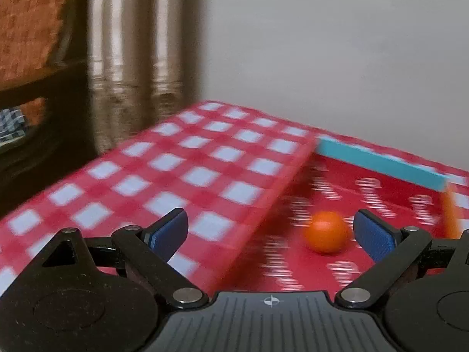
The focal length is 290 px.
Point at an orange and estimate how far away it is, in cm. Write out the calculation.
Location: (328, 232)
Opposite edges: (318, 252), (338, 213)
Span in pixels = sqrt((338 - 318)**2 + (252 - 213)**2) = 44 px
Actual span ~ 3.8 cm
Depth = focal length * actual span / span in pixels = 290 * 3.8 / 44 = 25.0 cm
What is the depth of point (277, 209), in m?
0.25
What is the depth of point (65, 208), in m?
0.25
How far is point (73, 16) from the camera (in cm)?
52.1
